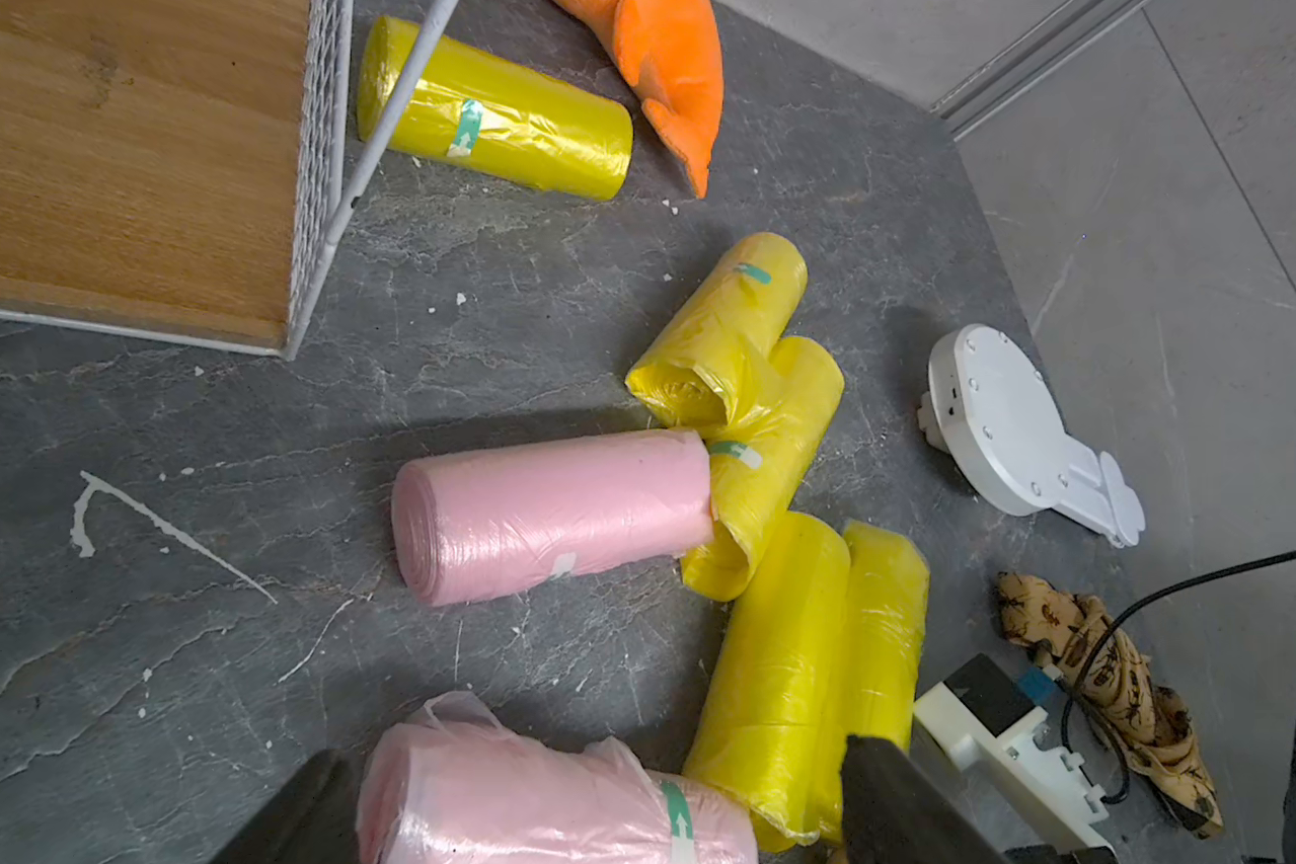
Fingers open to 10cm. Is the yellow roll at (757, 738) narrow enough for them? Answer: yes
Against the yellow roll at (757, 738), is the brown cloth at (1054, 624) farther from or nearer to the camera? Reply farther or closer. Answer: farther
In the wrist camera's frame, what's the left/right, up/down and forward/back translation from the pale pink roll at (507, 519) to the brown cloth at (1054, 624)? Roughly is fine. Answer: right 34cm; down 10cm; forward 22cm
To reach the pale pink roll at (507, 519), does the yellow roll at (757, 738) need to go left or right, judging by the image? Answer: left
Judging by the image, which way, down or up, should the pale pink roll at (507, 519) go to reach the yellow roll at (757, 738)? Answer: down
